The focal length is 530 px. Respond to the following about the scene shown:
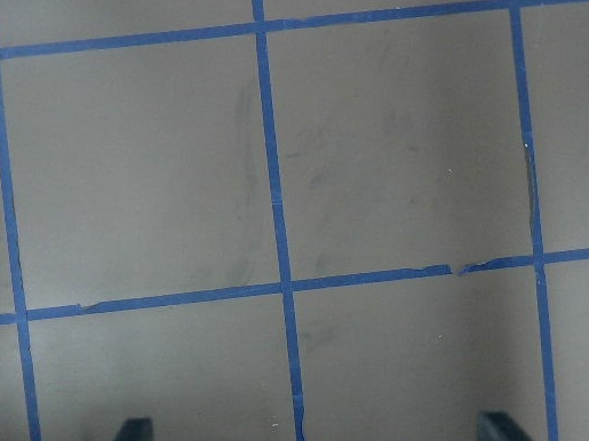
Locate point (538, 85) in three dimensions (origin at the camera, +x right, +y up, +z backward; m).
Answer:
(0.229, 0.127, -0.506)

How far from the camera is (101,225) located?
480 millimetres

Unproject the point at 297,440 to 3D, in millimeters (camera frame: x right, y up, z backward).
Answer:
(3, -207, -493)

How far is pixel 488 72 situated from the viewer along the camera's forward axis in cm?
50.2

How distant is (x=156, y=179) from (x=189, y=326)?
0.139m

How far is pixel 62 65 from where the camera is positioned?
47.7cm

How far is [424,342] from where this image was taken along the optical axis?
0.501 m

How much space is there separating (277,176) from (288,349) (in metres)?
0.161

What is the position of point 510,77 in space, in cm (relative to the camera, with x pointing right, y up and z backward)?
(20.2, 13.4, -50.4)

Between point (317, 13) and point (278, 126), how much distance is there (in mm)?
110

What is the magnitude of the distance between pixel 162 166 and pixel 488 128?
306 mm

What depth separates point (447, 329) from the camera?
502mm

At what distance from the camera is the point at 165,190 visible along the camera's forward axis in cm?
48.4

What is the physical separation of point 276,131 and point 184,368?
235 mm

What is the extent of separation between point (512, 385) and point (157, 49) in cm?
45.8

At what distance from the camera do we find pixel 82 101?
47.8 cm

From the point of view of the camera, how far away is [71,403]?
0.479 m

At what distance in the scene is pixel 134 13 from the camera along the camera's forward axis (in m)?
0.481
